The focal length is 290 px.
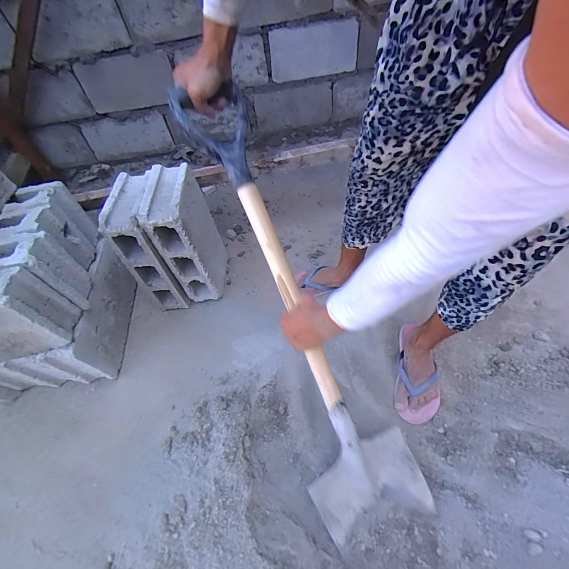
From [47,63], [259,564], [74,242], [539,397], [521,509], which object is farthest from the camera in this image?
[47,63]

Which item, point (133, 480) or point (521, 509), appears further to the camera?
point (133, 480)

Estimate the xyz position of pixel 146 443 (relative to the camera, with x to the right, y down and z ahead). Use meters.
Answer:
(-0.363, 0.418, 0.765)

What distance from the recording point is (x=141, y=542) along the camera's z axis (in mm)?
618

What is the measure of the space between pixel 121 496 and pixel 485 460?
853mm

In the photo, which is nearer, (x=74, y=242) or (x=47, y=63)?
(x=74, y=242)

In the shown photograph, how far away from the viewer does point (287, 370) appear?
0.835m

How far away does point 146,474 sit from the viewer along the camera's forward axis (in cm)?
72.1

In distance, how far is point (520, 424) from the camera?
65.3 centimetres

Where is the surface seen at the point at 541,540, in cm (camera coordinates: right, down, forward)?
(46.3, 46.0, 52.3)

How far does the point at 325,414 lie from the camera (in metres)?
0.761

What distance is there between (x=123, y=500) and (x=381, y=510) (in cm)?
59.8

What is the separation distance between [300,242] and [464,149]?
94.2 cm

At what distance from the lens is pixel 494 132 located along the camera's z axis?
0.524 ft

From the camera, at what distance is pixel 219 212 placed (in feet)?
4.218

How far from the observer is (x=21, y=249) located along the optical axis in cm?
63.9

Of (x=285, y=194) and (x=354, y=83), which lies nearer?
(x=285, y=194)

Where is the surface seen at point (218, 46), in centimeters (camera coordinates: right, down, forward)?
(-9.6, -34.8, 42.4)

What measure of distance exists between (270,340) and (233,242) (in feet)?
1.517

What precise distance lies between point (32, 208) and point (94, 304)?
280 millimetres

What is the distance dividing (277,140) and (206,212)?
94.3 centimetres

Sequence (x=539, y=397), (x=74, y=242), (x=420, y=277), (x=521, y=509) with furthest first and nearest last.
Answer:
(x=74, y=242) > (x=539, y=397) > (x=521, y=509) > (x=420, y=277)

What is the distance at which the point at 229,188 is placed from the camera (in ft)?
4.459
